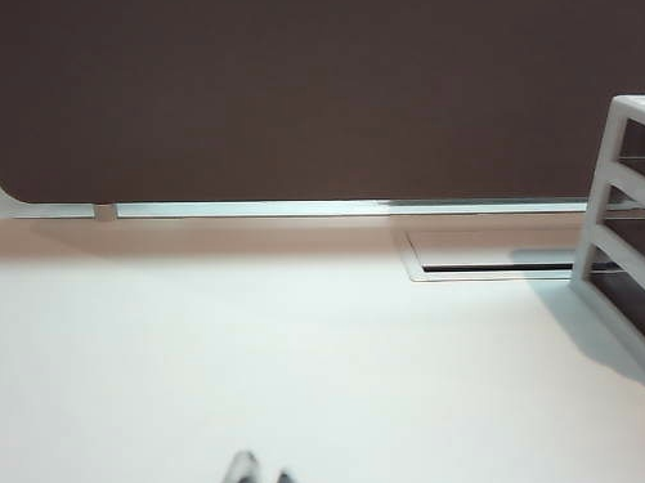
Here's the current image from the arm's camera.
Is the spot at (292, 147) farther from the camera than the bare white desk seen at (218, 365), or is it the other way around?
the spot at (292, 147)
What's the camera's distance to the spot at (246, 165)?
approx. 23.5 inches
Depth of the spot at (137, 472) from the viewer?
approx. 12.2 inches
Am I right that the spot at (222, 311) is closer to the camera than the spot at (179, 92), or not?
yes
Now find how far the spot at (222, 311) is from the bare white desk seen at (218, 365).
approx. 2.8 inches
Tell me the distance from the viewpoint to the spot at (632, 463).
approx. 12.5 inches
